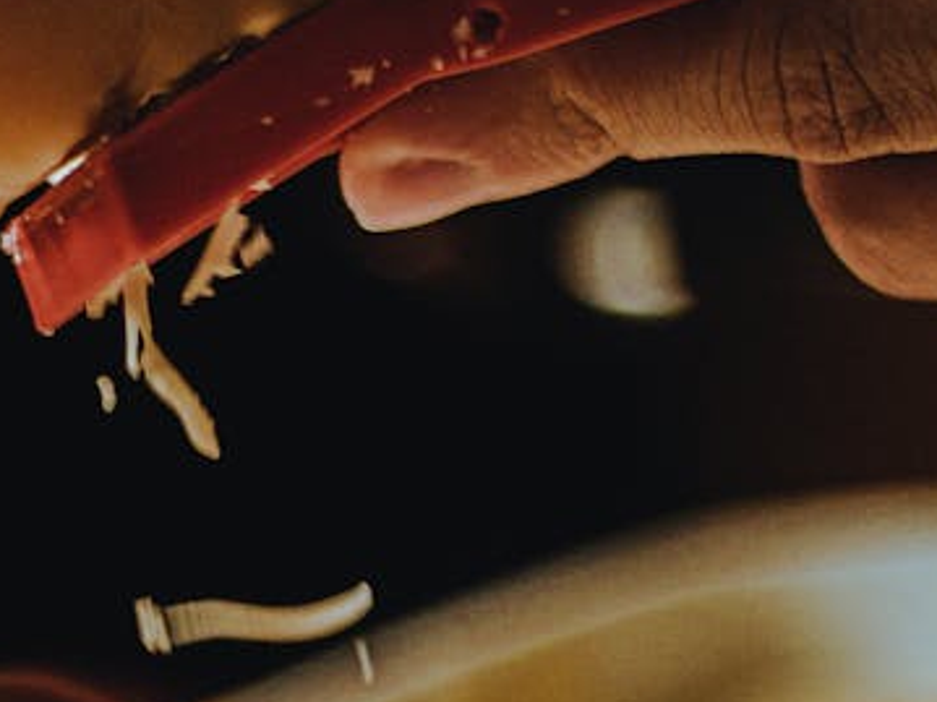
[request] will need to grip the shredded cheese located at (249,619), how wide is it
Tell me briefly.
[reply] 0.4 centimeters, roughly.
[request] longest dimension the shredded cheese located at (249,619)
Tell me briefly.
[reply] Approximately 2.8 centimeters.
